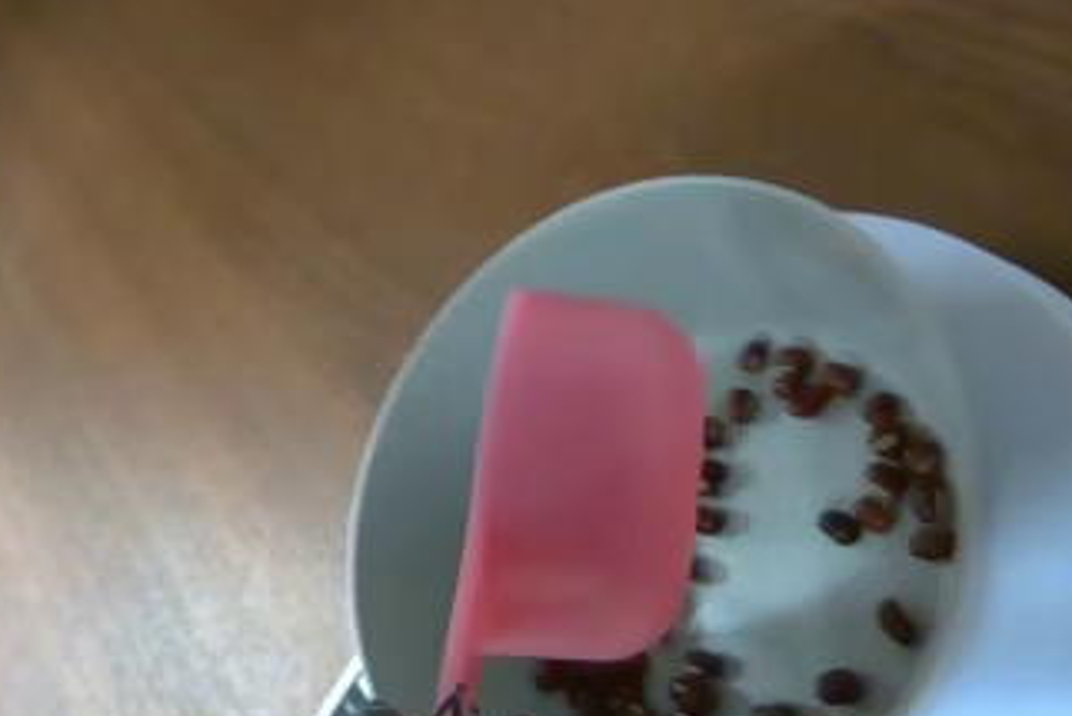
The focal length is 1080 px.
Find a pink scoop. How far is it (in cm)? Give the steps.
Location: (590, 447)
Opposite edges: (559, 657), (616, 306)
Size in the image = √((616 - 559)² + (657 - 306)²) = 356 px
Real size ≈ 3.8 cm
Depth = focal length · real size / size in the image = 1080 · 3.8 / 356 = 11.5 cm
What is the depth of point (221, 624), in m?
0.371
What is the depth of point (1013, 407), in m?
0.189
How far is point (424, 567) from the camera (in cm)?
22.4
